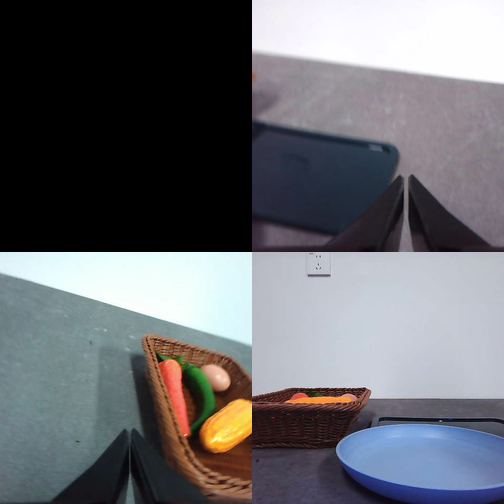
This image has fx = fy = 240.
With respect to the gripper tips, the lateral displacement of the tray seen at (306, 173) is 4.9 inches to the left.
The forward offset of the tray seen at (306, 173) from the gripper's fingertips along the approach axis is 6.2 inches.
